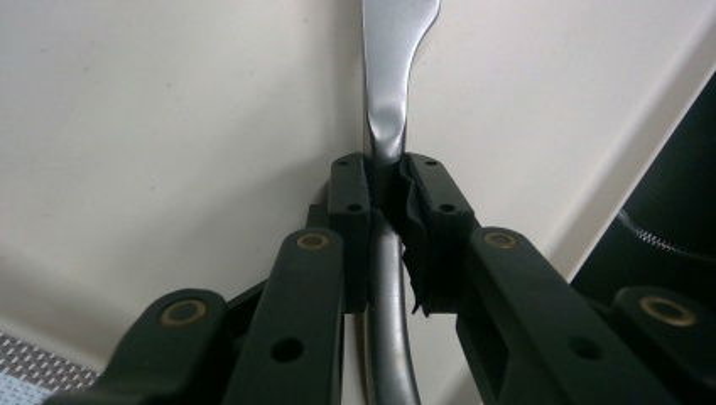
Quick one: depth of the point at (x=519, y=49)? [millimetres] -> 131 mm
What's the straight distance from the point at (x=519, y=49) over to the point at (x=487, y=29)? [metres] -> 0.017 m
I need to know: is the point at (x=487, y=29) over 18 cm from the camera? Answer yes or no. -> no
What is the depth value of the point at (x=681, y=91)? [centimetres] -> 16.9 cm
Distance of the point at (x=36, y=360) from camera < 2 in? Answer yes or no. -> no
